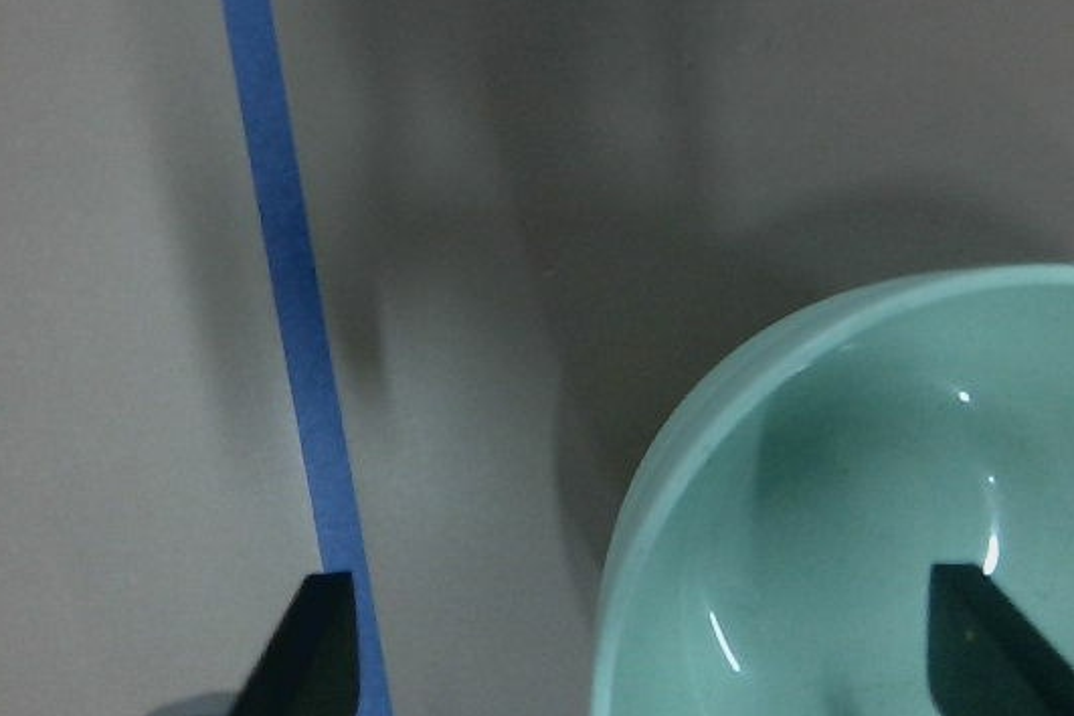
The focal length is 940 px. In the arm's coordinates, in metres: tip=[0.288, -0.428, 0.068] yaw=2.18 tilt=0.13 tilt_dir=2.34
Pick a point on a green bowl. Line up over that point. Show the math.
Green bowl: pixel (1000, 419)
Going straight down, the gripper lands at: (587, 476)
Error right in the picture ~ 0.094 m
Error up in the picture ~ 0.012 m
Picture right, in the arm's axes = (cos(yaw), sin(yaw)) = (cos(2.18), sin(2.18)) = (-0.572, 0.820)
Picture up, in the arm's axes = (-sin(yaw), cos(yaw)) = (-0.820, -0.572)
Move = error right * picture right + error up * picture up = 0.094 * (-0.572, 0.820) + 0.012 * (-0.820, -0.572) = (-0.064, 0.070) m
Goal = tip + move = (0.288, -0.428) + (-0.064, 0.070) = (0.224, -0.358) m
Length of the move = sqrt((-0.064)**2 + 0.070**2) = 0.095 m
Already lined up (within 0.02 m)? 0.095 >= 0.02, so no
